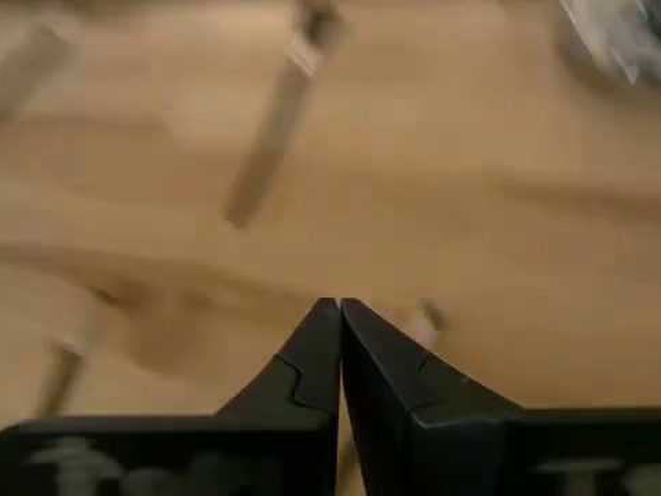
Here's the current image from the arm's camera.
The camera is separated from the surface at [464, 161] by 225 millimeters.
From the look of it, the surface at [128, 423] is 35 millimeters from the camera.
The Euclidean distance from the surface at [570, 207] to the surface at [244, 404] measures 192 millimeters.
Relative to the camera, the surface at [68, 280] sits at a depth of 253 millimeters.
